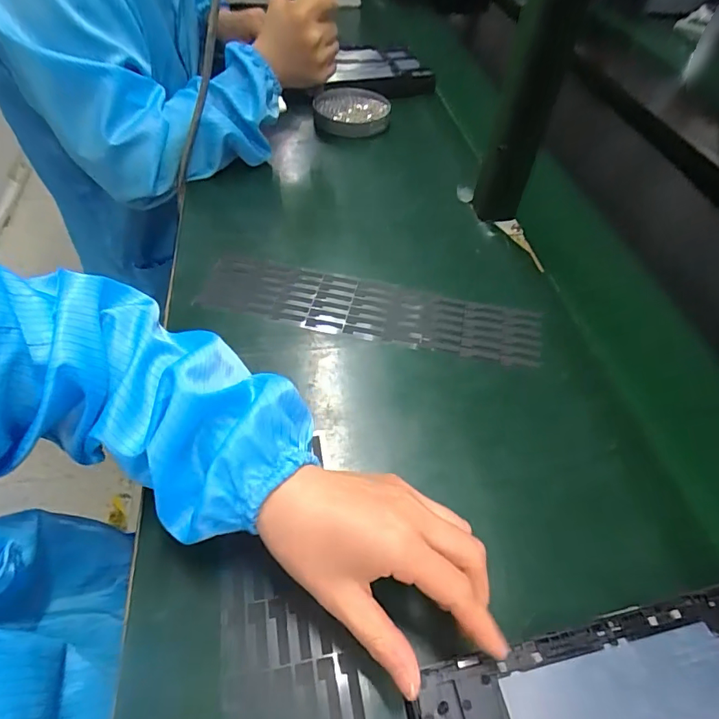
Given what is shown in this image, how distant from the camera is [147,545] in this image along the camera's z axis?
30.2cm

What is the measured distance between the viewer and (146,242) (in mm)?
724

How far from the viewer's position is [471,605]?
9.04 inches

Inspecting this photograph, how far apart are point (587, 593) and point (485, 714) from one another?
0.11 metres

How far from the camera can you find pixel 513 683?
245 mm

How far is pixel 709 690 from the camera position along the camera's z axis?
24.8 centimetres

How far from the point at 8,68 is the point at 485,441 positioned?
0.67m

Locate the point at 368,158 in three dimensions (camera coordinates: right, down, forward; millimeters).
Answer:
(13, -286, 647)

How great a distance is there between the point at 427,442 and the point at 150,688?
234 millimetres

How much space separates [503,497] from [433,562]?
0.427 ft

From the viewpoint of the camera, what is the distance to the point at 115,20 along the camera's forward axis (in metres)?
0.52

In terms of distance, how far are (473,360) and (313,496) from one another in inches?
8.71

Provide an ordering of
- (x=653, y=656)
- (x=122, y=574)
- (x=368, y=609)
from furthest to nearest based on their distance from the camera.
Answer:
(x=122, y=574) > (x=653, y=656) > (x=368, y=609)

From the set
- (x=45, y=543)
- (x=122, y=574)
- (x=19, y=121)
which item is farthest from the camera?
(x=19, y=121)

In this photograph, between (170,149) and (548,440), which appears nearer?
(548,440)

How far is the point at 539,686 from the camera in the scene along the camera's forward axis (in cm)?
24.5

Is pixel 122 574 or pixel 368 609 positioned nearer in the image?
pixel 368 609

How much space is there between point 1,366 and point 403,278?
0.38 metres

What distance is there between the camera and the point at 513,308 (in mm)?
453

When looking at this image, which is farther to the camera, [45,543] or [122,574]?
[122,574]

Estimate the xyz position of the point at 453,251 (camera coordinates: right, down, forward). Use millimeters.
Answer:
(109, -126, 528)

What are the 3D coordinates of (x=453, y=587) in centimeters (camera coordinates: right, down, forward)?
(4.7, 11.4, 22.8)

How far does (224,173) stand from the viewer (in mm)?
586
